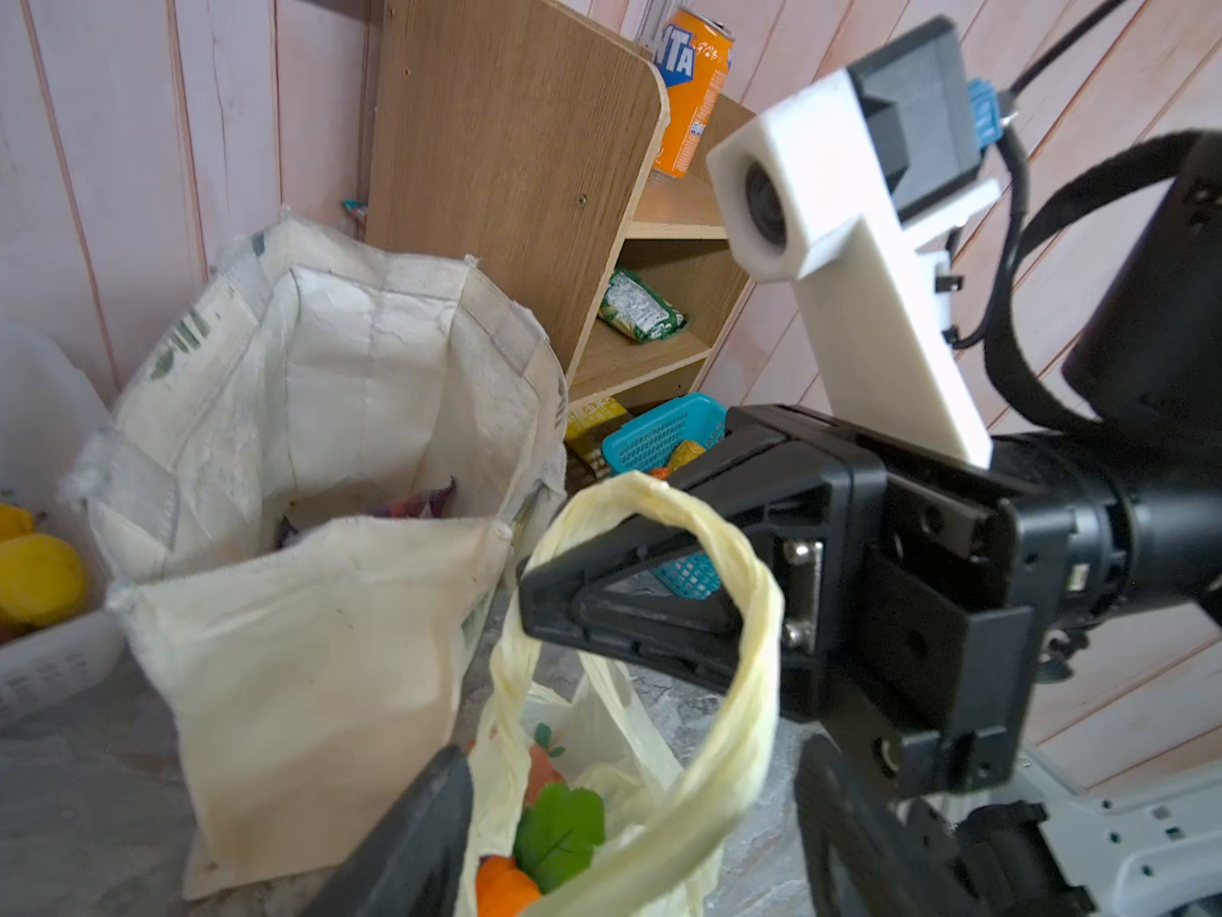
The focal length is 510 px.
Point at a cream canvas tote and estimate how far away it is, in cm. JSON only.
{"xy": [313, 636], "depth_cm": 21.9}
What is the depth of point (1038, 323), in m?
0.540
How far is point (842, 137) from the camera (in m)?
0.100
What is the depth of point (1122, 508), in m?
0.134
